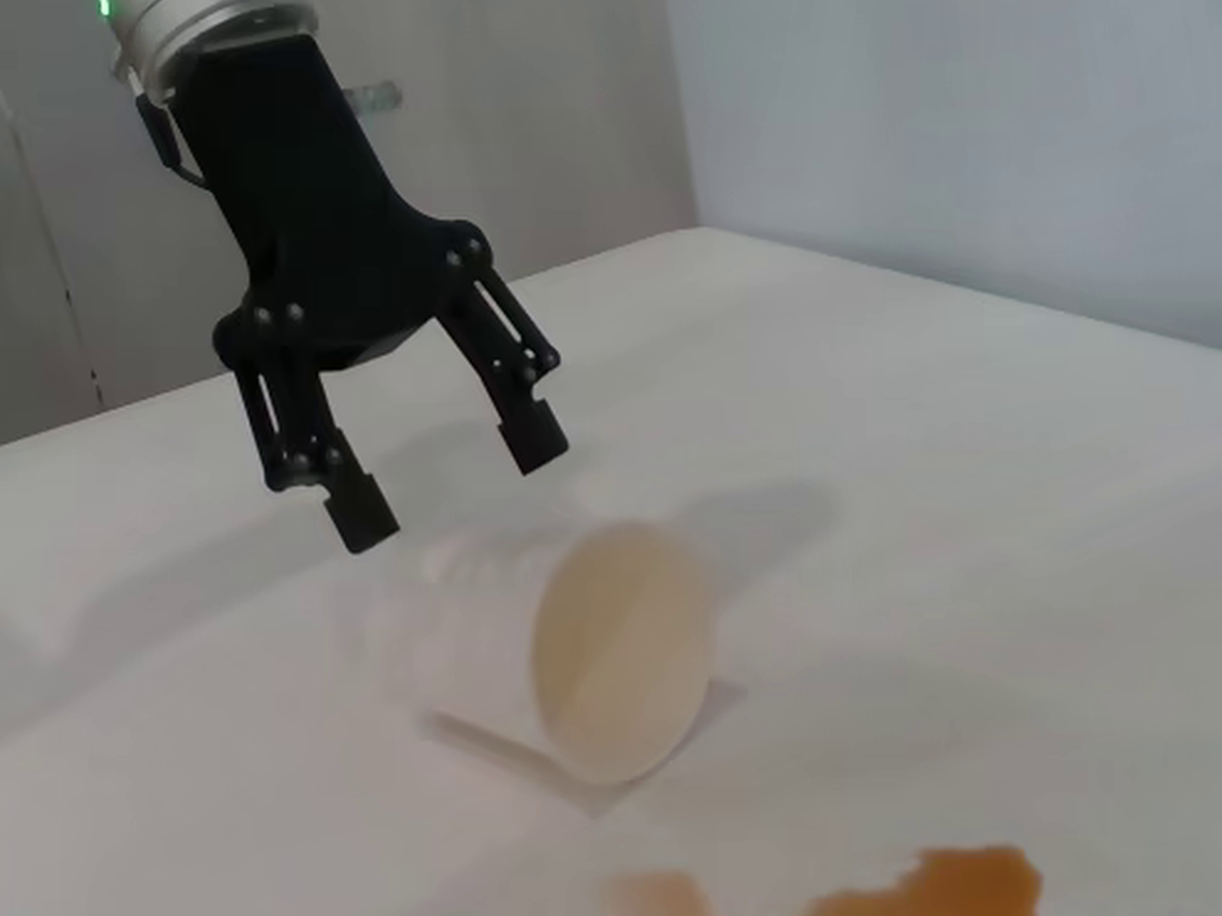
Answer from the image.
Operator: Suppose this photo were printed on window glass so it reads correctly from indoors. Seen from indoors, is the stain at (961, 909) to the right or left of the white plastic cup at (561, 643)?
Robot: right
Operator: From the middle of the image, which direction, right or left, should a sideways sweep go so that it reaches the border having never met the stain at (961, 909)?
Robot: left
